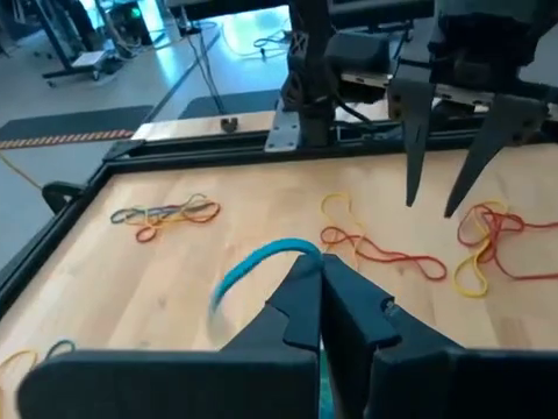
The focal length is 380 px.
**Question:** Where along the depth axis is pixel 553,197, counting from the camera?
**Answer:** ~43.8cm.

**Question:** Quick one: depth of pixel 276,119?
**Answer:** ~65.9cm.

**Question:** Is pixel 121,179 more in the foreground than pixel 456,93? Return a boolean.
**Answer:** False

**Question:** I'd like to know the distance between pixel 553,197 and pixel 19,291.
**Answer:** ~66.4cm.

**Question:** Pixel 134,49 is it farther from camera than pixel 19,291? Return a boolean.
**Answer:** True

